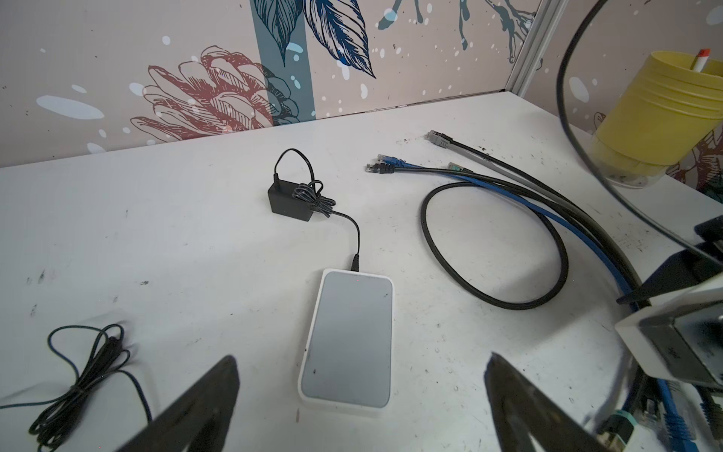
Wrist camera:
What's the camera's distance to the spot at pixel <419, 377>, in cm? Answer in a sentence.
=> The spot at pixel <419, 377> has a depth from the camera of 21.2 centimeters.
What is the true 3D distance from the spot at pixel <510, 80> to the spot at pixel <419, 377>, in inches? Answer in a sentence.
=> The 3D distance between the spot at pixel <510, 80> and the spot at pixel <419, 377> comes to 30.7 inches.
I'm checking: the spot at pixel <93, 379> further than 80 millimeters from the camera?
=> Yes
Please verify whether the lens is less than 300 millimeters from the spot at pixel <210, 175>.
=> No
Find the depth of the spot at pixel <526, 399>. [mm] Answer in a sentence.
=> The spot at pixel <526, 399> has a depth from the camera of 72 millimeters.
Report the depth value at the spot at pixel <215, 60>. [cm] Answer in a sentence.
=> The camera sees the spot at pixel <215, 60> at a depth of 41.3 centimeters.
